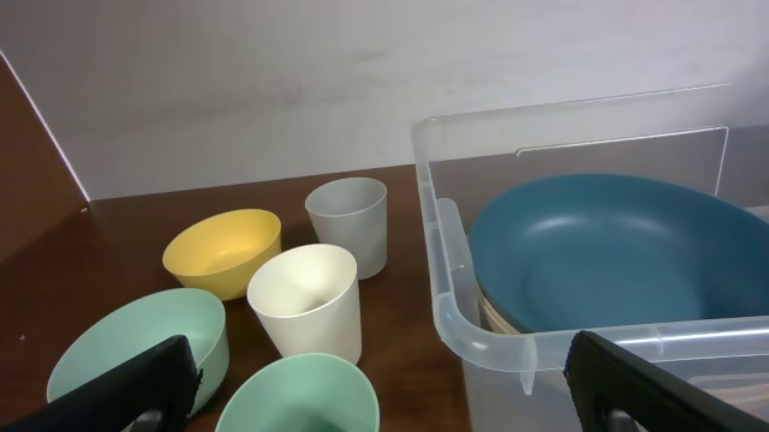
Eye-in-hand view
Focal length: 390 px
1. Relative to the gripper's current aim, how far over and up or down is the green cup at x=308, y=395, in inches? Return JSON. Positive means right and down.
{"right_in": -1.7, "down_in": 4.4}
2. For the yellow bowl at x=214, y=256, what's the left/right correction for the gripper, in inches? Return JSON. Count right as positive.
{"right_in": -7.8}
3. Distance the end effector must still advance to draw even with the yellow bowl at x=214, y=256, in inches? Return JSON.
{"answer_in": 12.2}
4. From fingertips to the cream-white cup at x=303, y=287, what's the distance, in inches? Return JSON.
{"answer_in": 8.9}
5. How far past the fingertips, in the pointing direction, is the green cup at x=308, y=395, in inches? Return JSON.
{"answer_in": 3.1}
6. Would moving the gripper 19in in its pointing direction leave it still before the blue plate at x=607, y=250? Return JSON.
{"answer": false}
